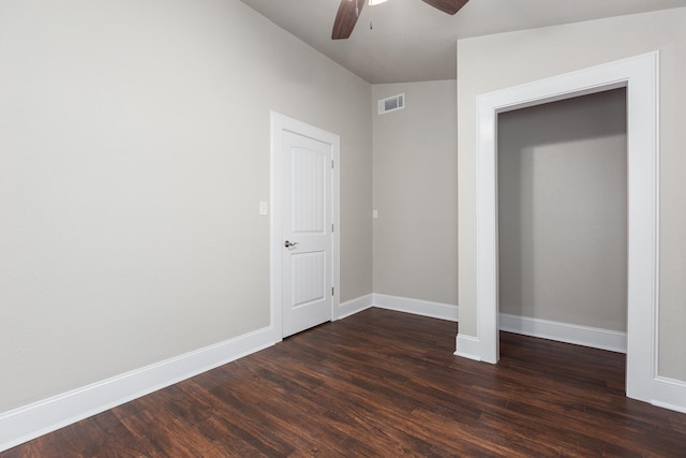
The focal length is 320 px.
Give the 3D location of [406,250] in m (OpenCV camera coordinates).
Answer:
(0.83, 0.28, 4.21)

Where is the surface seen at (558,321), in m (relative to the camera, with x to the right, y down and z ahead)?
(2.14, 0.91, 3.20)

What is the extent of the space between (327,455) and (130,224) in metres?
1.84

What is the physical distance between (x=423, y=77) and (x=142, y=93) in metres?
3.00

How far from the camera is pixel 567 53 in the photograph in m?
2.40

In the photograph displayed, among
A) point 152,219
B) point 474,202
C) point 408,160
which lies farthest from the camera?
point 408,160

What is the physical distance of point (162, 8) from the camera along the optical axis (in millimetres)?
2275

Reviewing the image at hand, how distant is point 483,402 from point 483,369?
528 millimetres

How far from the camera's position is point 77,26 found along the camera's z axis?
1899mm

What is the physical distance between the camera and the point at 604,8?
7.09 ft

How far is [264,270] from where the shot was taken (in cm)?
300

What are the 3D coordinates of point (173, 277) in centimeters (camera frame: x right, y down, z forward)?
(-124, 35, 236)

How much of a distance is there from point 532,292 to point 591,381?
3.60 feet

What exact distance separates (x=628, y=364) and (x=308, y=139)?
320cm

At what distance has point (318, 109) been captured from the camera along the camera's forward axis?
3.56 meters

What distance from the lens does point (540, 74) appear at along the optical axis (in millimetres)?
2502

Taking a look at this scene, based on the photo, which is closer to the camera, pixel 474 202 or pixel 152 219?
pixel 152 219

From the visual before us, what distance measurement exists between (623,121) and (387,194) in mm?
2450

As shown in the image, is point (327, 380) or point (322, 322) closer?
point (327, 380)

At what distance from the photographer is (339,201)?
389cm

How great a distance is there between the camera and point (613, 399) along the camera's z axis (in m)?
2.11

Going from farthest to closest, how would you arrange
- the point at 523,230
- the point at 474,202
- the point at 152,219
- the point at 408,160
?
the point at 408,160 → the point at 523,230 → the point at 474,202 → the point at 152,219

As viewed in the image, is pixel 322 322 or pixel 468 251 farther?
pixel 322 322
